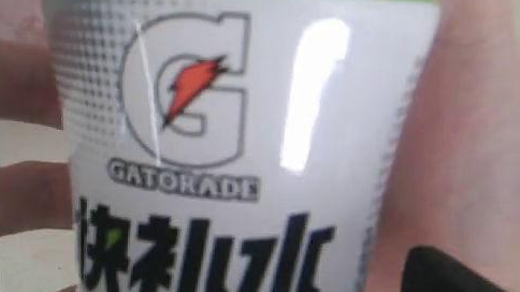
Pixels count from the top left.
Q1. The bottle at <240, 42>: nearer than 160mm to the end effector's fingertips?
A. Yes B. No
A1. A.

